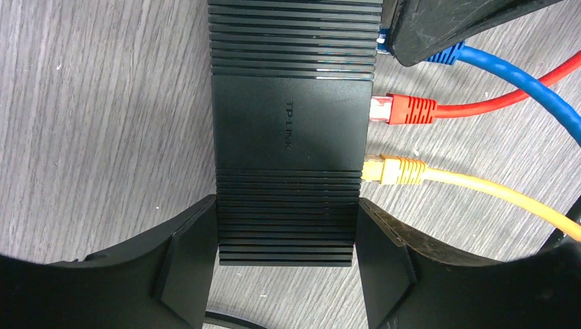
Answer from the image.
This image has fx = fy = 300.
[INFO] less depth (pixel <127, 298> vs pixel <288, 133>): pixel <127, 298>
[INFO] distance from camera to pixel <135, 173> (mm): 149
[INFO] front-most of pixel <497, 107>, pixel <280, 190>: pixel <280, 190>
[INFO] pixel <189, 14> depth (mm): 130
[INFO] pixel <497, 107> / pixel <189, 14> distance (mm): 158
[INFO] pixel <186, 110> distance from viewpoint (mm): 143
